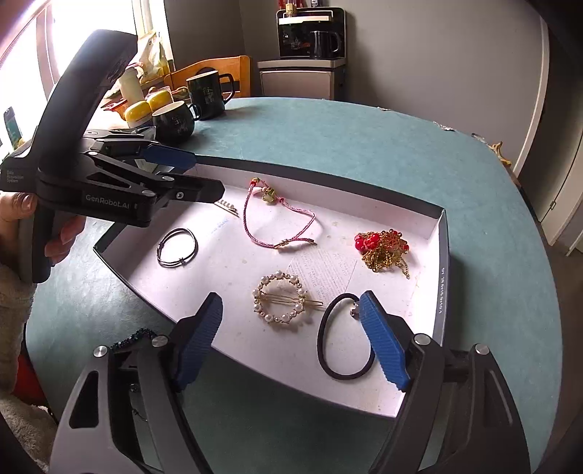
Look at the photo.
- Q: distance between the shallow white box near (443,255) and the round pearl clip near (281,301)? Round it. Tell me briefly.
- Just about 13 centimetres.
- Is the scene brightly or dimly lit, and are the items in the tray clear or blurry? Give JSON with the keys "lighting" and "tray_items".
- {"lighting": "bright", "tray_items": "clear"}
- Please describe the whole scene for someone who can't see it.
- A shallow box with a white inside and dark rim sits on a blue-green table, holding hair ties, a pearl-trimmed clip and other small accessories. A person's hand holds a black gripper device at the left, and two black gripper fingers show at the bottom. Black mugs and some yellow items stand at the far side of the table, with a wooden chair and an appliance behind.
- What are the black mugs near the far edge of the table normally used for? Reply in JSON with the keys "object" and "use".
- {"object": "black mugs", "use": "holding drinks such as coffee or tea"}
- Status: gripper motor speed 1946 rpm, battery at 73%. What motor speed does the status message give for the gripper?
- 1946 rpm
